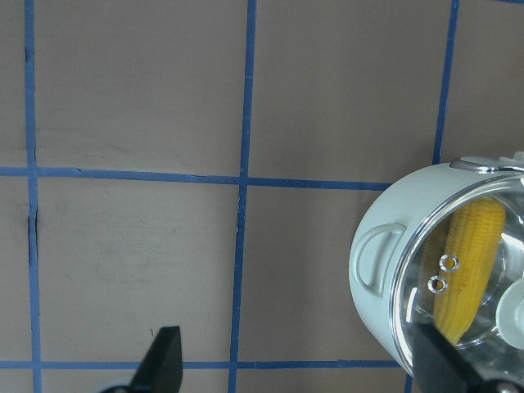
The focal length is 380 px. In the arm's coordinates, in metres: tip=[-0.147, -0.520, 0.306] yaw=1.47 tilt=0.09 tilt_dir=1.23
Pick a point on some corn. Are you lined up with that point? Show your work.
Corn: pixel (477, 223)
Spot straight below the gripper: (251, 213)
Gap right in the picture ≈ 0.228 m
Gap up in the picture ≈ 0.000 m
Picture right, in the arm's axes = (cos(yaw), sin(yaw)) = (cos(1.47), sin(1.47)) = (0.101, 0.995)
Picture up, in the arm's axes = (-sin(yaw), cos(yaw)) = (-0.995, 0.101)
Move = gap right × picture right + gap up × picture up = 0.228 × (0.101, 0.995) + 0.000 × (-0.995, 0.101) = (0.023, 0.227) m
Goal = tip + move = (-0.147, -0.520) + (0.023, 0.227) = (-0.124, -0.293) m
Distance to move = √(0.023² + 0.227²) = 0.228 m
Lined up (within 0.02 m)? 0.228 ≥ 0.02, so no
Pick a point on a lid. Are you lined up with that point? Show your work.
Lid: pixel (459, 282)
Spot straight below the gripper: (251, 213)
Gap right in the picture ≈ 0.217 m
Gap up in the picture ≈ -0.066 m
Picture right, in the arm's axes = (cos(yaw), sin(yaw)) = (cos(1.47), sin(1.47)) = (0.101, 0.995)
Picture up, in the arm's axes = (-sin(yaw), cos(yaw)) = (-0.995, 0.101)
Move = gap right × picture right + gap up × picture up = 0.217 × (0.101, 0.995) + (-0.066) × (-0.995, 0.101) = (0.088, 0.209) m
Goal = tip + move = (-0.147, -0.520) + (0.088, 0.209) = (-0.059, -0.311) m
Distance to move = √(0.088² + 0.209²) = 0.227 m
Lined up (within 0.02 m)? 0.227 ≥ 0.02, so no
